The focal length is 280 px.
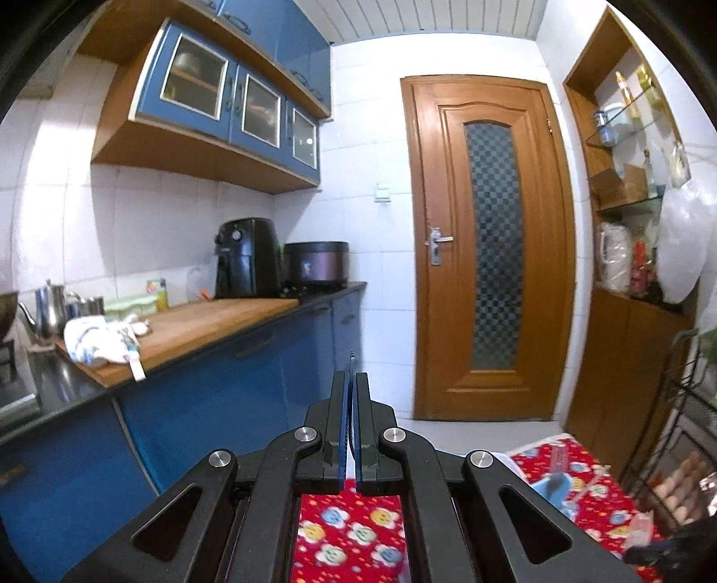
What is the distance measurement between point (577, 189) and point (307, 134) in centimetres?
145.0

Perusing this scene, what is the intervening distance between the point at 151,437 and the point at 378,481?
0.469m

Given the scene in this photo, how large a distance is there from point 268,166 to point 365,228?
0.601 metres

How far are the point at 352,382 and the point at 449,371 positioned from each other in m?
1.389

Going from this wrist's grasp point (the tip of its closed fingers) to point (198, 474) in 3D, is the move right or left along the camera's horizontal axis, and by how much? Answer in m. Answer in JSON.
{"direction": "left", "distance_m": 0.041}

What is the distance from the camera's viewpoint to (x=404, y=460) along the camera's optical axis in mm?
71

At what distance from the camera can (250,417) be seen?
1.994 feet

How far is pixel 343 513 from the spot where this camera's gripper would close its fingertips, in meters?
0.348

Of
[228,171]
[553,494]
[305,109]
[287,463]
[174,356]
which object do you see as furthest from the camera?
[305,109]

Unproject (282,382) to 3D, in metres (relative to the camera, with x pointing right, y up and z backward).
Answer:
(-0.200, -0.213, -0.753)

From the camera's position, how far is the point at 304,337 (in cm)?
87.1

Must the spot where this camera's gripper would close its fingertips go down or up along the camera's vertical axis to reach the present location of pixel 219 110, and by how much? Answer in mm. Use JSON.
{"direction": "up", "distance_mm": 664}

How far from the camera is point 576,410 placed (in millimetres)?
1009

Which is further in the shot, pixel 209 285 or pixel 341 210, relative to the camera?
pixel 341 210

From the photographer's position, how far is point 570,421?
104.4cm

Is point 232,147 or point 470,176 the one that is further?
point 470,176

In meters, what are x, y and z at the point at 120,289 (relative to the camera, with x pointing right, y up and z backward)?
(-0.756, 0.058, -0.666)

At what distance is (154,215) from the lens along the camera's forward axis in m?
0.774

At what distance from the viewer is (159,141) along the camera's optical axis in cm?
54.8

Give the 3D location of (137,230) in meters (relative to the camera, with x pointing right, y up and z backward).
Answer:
(-0.741, 0.266, -0.714)

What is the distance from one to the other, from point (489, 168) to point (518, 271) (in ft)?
1.760

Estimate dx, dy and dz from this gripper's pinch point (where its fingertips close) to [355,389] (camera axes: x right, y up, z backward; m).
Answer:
(0.001, 0.002, 0.023)

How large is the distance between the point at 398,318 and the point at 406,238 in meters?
0.412

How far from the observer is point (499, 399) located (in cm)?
131.3

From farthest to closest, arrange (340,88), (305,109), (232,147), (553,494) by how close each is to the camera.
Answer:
(340,88) → (305,109) → (232,147) → (553,494)

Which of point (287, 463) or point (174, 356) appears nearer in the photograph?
point (287, 463)

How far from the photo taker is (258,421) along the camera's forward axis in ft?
2.081
